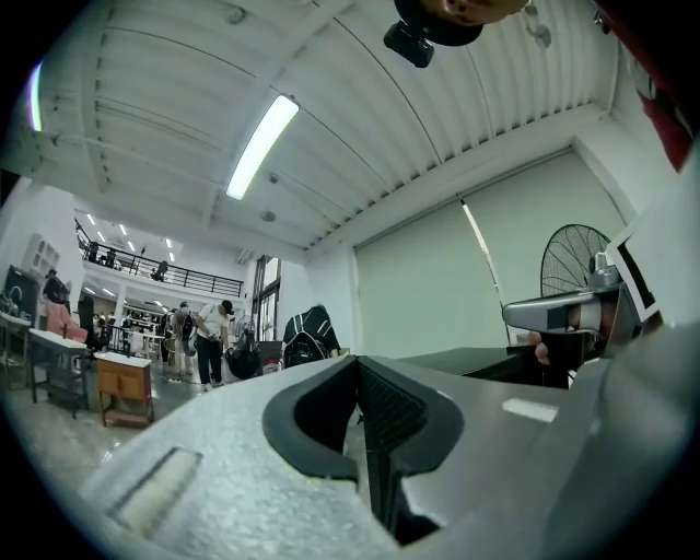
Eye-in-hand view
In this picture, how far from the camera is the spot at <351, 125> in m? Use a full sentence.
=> The distance between the lens and the spot at <351, 125> is 1.18m.
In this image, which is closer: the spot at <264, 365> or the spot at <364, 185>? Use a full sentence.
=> Between the spot at <264, 365> and the spot at <364, 185>, the one that comes first in depth is the spot at <364, 185>.
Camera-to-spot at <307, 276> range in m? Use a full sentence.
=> Relative to the camera, the spot at <307, 276> sits at a depth of 3.09m.
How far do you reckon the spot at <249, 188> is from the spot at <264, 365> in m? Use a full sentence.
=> The vector from the spot at <249, 188> to the spot at <264, 365> has a length of 2.53m.
